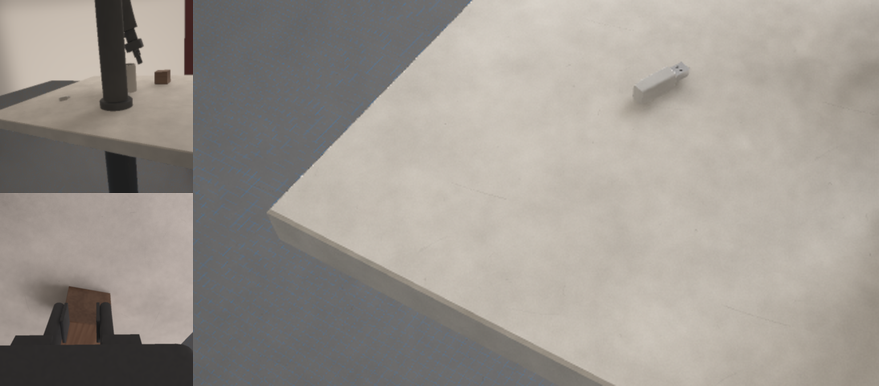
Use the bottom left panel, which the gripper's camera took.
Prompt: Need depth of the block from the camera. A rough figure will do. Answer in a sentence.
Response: The depth is 189 mm.

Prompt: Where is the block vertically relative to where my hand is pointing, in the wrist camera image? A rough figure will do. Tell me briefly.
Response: 42 mm down in the tool frame.

